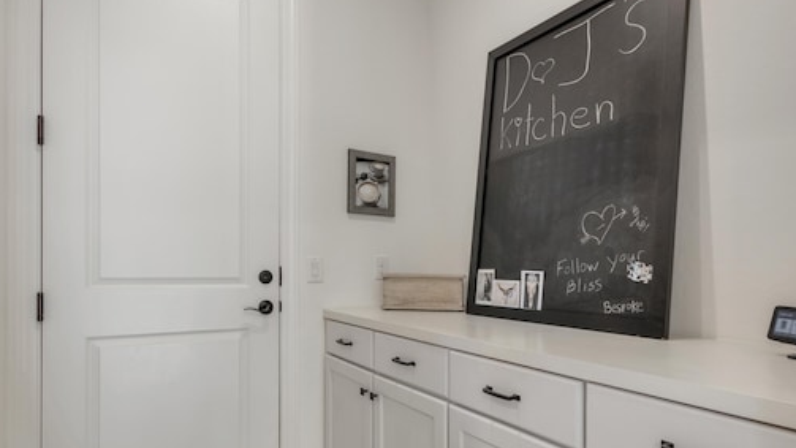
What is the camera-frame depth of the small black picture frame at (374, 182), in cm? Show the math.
Edges: (371, 152), (371, 215)
True size parallel to the image plane ≈ 32.3 cm
Size in the image = 215 − 152 = 63 px
Focal length ≈ 470 px
Depth = focal length × true size / size in the image = 470 × 32.3 / 63 = 241.0 cm
